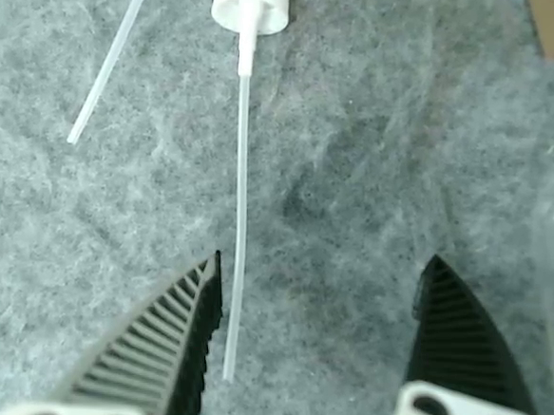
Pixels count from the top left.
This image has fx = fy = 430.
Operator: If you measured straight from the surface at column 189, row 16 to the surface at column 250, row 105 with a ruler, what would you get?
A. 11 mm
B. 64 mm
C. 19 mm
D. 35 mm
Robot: D. 35 mm
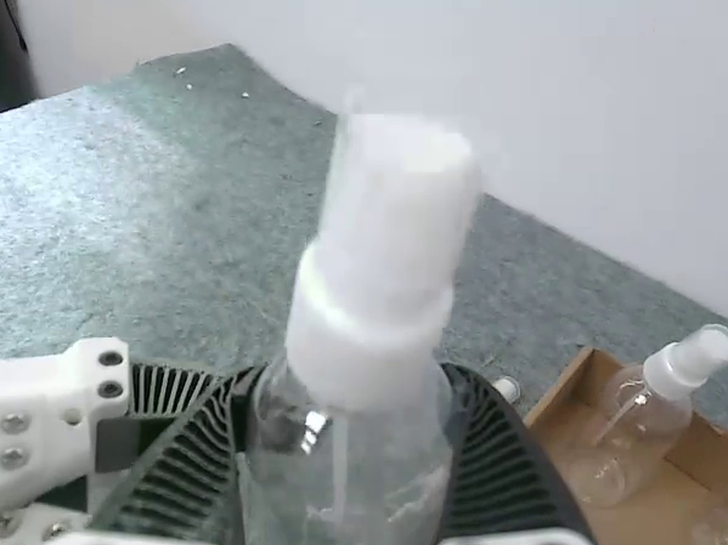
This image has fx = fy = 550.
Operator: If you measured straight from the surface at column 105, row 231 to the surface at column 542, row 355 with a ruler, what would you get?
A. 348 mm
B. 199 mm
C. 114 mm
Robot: A. 348 mm
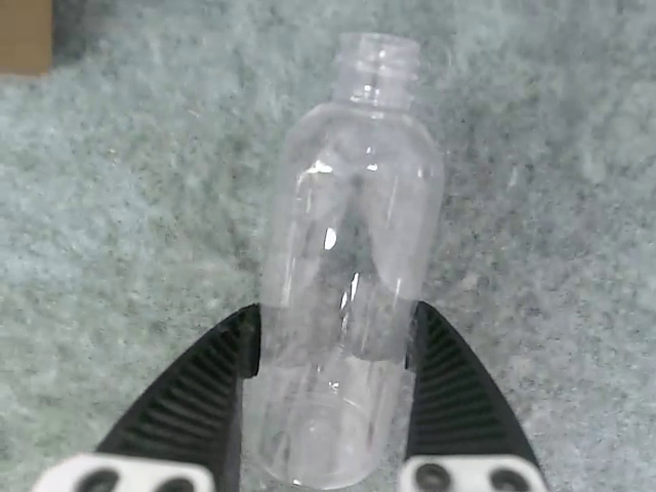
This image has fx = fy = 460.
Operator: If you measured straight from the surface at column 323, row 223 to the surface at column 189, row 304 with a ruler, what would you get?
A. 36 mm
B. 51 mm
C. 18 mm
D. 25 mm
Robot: B. 51 mm
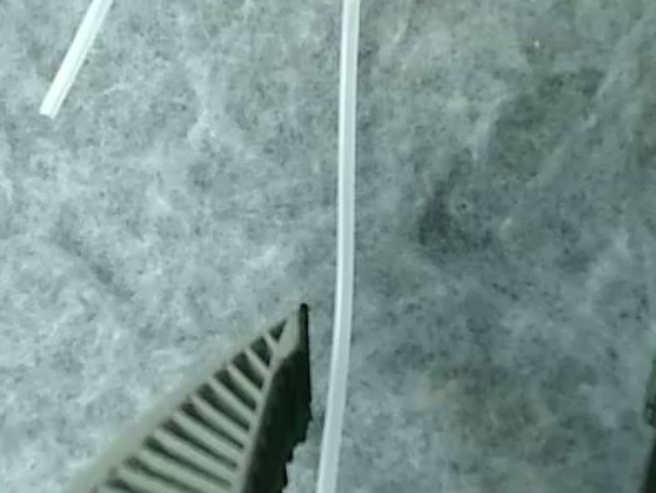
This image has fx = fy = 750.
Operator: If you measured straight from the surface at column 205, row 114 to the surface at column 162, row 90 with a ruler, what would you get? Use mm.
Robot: 9 mm
